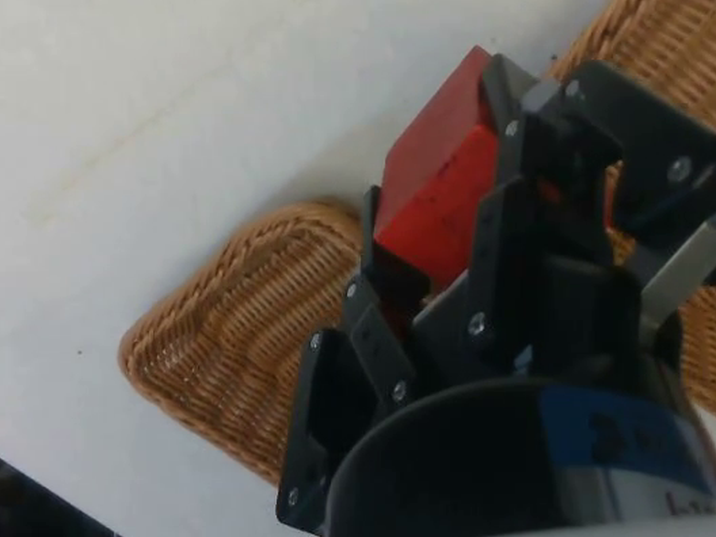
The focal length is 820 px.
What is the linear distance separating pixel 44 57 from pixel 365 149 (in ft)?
0.611

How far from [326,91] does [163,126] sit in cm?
10.1

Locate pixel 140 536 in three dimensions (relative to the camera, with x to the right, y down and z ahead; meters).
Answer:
(-0.193, 0.238, 0.736)

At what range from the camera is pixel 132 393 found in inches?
24.57

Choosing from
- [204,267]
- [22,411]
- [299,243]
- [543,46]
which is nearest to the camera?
[543,46]

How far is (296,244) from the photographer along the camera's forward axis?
0.502 m

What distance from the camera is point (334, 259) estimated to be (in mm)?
505

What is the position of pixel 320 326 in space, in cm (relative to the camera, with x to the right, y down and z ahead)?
(-2.4, 3.8, 53.6)

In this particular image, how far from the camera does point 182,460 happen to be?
2.176ft

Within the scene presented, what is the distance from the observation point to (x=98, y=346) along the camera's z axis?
597mm

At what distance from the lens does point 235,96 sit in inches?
18.06

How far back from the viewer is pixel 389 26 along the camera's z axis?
0.421 meters

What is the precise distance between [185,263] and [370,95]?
176 mm

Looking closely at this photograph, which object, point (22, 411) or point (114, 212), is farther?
point (22, 411)

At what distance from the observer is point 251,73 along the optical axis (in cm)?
44.9

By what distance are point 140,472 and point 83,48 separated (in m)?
0.368

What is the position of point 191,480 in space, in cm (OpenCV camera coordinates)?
(-13.6, 17.4, 67.7)

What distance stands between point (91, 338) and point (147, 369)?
0.314 ft

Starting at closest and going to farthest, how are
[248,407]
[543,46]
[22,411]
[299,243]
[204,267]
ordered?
[543,46]
[204,267]
[299,243]
[248,407]
[22,411]

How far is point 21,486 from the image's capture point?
1.919 metres

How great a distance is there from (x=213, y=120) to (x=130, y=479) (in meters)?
0.356

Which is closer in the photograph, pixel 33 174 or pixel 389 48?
pixel 389 48

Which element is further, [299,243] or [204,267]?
[299,243]
